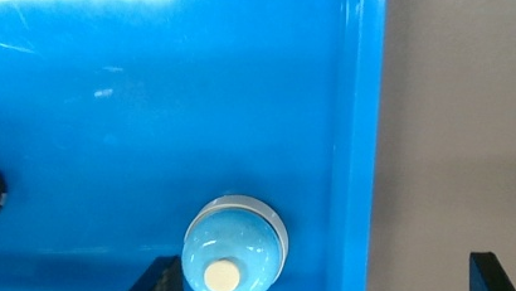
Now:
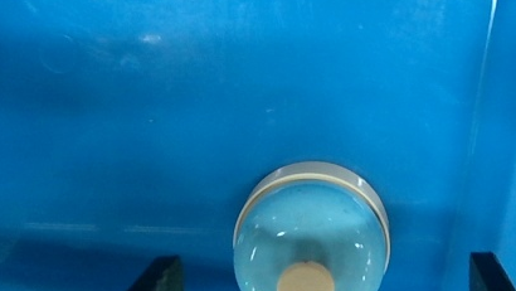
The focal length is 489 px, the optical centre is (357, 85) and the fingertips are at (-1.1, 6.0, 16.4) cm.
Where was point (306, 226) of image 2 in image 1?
[223, 237]
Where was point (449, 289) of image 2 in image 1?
[333, 273]
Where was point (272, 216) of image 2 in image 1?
[204, 231]
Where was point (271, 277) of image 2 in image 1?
[201, 270]
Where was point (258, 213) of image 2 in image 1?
[195, 230]
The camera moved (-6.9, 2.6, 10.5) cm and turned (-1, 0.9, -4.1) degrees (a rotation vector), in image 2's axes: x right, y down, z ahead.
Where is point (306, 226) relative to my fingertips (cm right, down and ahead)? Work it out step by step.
Same point in image 1: (223, 237)
Lens distortion: small
With the camera's turn undone = (223, 237) rotated by (1, -0.9, 4.1) degrees = (205, 218)
Parallax in x = 205 - 306 = -101 px
Pixels from centre = 205 - 357 = -152 px
Depth = (focal length · move right - pixels from centre · move ahead) / parallax = (489 · (-6.9) - (-152) · 10.5) / (-101) = (-3374.1 - (-1596)) / (-101) = -1778.1 / (-101) = 17.6 cm
Right of the camera = (x - centre x) · depth / focal length = (306 - 357) · 17.6 / 489 = -1.8 cm
Down from the camera = (y - centre y) · depth / focal length = (226 - 85) · 17.6 / 489 = 5.1 cm
From the fingertips = (right, down, depth) - fingertips = (-1.8, 5.1, 17.6) - (-1.1, 6.0, 16.4) = (-0.7, -0.9, 1.2) cm
If I closed now, would that point be between the fingertips? maybe
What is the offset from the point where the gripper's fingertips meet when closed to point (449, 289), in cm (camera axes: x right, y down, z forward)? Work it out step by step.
Same point in image 1: (333, 273)
Lens distortion: small
With the camera's turn undone = (333, 273) rotated by (1, -0.9, 4.1) degrees = (312, 261)
Parallax in x = 312 - 449 = -137 px
Pixels from centre = 312 - 357 = -45 px
Depth = (focal length · move right - pixels from centre · move ahead) / parallax = (489 · (-6.9) - (-45) · 10.5) / (-137) = (-3374.1 - (-472.5)) / (-137) = -2901.6 / (-137) = 21.2 cm
Right of the camera = (x - centre x) · depth / focal length = (449 - 357) · 21.2 / 489 = 4.0 cm
Down from the camera = (y - centre y) · depth / focal length = (289 - 85) · 21.2 / 489 = 8.8 cm
From the fingertips = (right, down, depth) - fingertips = (4.0, 8.8, 21.2) - (-1.1, 6.0, 16.4) = (5.1, 2.8, 4.8) cm
If I closed now, would that point be between the fingertips? no
